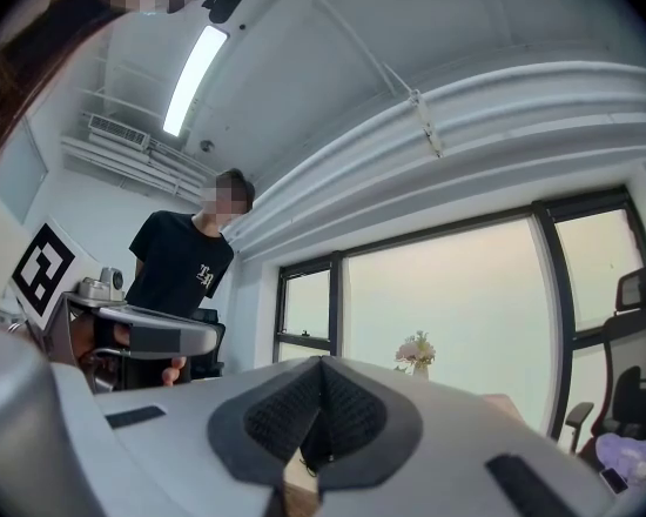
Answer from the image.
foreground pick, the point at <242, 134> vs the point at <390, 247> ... point at <390, 247>
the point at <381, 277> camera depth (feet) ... 5
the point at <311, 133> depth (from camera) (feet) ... 7
